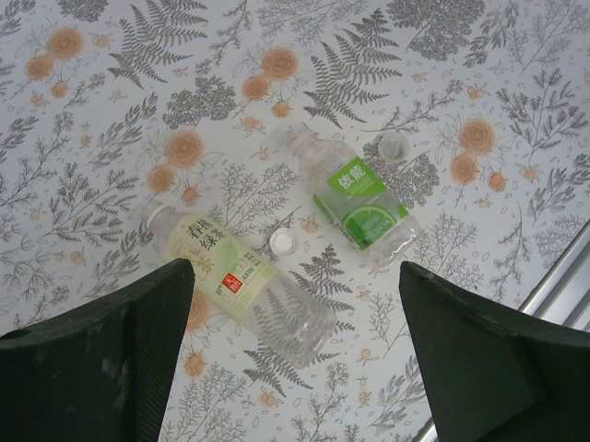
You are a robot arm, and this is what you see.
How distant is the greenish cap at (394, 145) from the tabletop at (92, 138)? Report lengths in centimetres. 33.6 centimetres.
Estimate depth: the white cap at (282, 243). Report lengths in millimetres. 381 millimetres.
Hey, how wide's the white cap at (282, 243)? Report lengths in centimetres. 2.7 centimetres.
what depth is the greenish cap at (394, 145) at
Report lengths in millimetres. 399 millimetres.
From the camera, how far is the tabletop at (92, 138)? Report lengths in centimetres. 40.1 centimetres.
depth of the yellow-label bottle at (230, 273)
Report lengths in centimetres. 32.0 centimetres.
